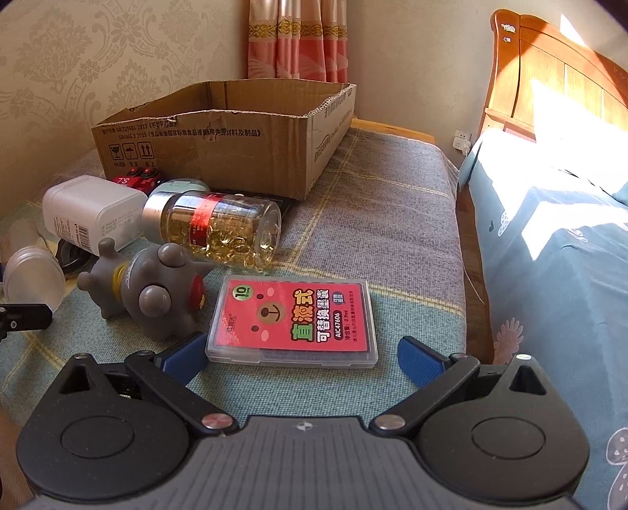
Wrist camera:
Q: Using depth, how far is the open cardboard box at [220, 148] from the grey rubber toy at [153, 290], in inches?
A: 5.7
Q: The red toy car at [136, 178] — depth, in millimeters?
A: 236
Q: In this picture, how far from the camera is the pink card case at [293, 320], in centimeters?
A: 15.5
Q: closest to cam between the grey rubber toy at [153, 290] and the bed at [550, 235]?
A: grey rubber toy
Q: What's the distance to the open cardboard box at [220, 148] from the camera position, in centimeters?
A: 22.5
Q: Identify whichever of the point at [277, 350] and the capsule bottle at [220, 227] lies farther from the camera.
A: capsule bottle at [220, 227]
